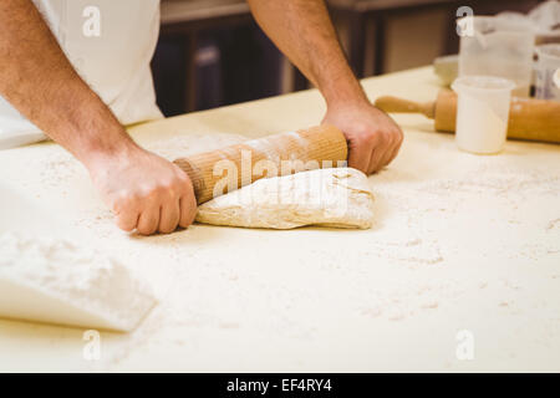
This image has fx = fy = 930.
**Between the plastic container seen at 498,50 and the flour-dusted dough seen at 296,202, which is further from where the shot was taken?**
The plastic container is the farther one.

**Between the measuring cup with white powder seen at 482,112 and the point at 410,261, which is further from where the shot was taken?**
The measuring cup with white powder seen at 482,112 is the farther one.

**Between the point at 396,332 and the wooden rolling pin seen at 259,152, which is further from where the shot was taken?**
The wooden rolling pin seen at 259,152 is the farther one.

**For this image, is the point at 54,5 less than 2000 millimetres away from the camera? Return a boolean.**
true

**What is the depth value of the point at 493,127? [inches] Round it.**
The depth is 47 inches.

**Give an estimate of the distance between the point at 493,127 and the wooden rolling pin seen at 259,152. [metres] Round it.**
I'd say 0.33 metres.

